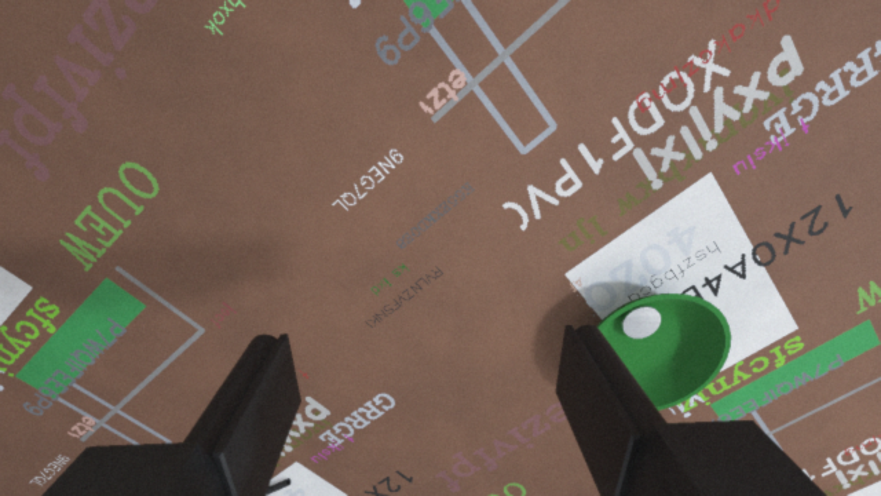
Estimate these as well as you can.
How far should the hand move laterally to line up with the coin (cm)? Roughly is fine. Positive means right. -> +12
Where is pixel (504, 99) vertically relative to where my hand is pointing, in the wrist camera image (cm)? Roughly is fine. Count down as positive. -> -7
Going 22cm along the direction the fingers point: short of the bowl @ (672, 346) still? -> No.
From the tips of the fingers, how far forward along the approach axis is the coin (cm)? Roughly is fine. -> 8
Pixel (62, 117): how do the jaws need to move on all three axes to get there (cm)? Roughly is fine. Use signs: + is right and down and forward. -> [-16, -6, +10]
